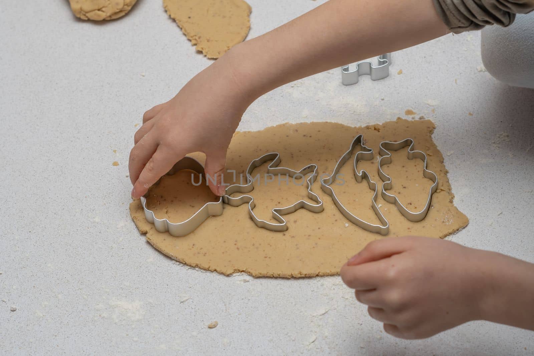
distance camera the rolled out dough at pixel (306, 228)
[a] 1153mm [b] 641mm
b
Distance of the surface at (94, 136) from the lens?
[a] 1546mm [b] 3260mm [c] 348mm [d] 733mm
d
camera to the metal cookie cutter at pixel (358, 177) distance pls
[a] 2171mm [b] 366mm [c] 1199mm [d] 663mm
d
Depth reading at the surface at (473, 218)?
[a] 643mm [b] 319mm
a
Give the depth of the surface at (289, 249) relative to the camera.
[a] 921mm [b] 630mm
b
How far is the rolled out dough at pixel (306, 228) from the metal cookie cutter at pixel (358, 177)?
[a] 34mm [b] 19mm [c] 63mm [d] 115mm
c
